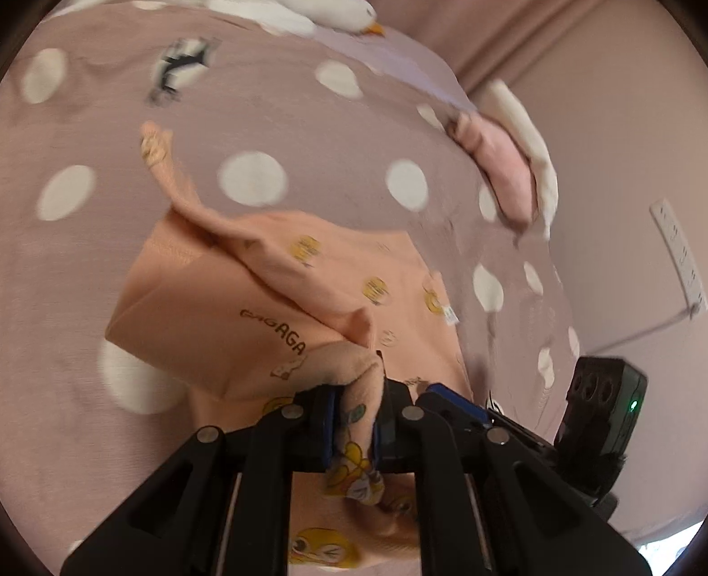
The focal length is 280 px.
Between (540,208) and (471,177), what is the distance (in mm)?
143

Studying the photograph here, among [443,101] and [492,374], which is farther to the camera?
[443,101]

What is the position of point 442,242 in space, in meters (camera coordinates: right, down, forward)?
(0.111, -0.058, 0.334)

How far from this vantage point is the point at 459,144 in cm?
38.7

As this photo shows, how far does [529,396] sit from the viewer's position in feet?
0.983

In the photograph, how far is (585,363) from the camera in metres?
0.174

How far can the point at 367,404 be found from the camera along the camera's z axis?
3.13 inches

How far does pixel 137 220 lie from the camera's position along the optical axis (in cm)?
16.1

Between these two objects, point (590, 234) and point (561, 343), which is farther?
point (590, 234)

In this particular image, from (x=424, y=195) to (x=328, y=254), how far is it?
200 mm

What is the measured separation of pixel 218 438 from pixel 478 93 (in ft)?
4.960

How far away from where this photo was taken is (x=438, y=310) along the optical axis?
0.860ft

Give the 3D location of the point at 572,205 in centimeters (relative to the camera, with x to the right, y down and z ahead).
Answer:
(83.6, -31.8, 77.8)

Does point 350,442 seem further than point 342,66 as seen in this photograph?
No

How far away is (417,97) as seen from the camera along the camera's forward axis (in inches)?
15.56

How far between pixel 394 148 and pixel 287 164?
5.79 inches

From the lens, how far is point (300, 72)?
0.243m

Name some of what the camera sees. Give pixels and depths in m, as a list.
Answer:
- peach garment (265, 310): 0.098 m
- pink bedspread (334, 143): 0.277 m
